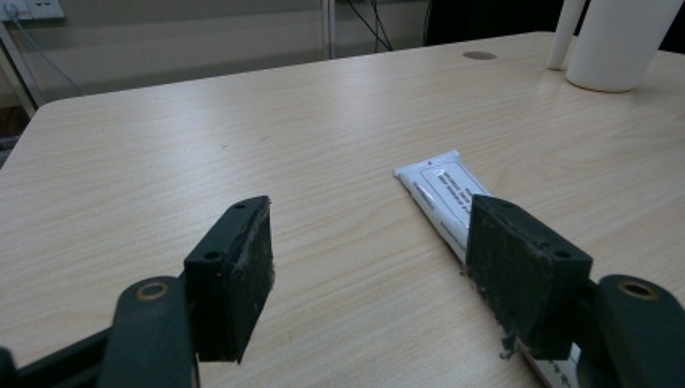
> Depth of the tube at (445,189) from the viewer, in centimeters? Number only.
19.8
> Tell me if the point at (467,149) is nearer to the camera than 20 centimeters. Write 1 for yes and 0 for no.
0
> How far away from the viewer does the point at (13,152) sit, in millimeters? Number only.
274
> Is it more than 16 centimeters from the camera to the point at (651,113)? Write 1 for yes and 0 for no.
1
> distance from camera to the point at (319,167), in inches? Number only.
9.9
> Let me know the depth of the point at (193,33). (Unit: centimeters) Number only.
137.8
